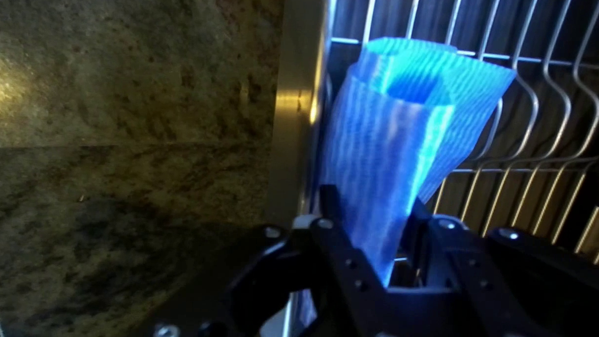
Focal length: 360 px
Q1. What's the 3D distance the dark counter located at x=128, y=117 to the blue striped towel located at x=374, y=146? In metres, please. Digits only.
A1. 0.193

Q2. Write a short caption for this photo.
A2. Robot gripper holding a cloth over a wire rack

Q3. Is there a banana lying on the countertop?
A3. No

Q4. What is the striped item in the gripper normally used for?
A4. Wiping or drying things

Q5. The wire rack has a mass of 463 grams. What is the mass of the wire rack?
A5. 463 grams

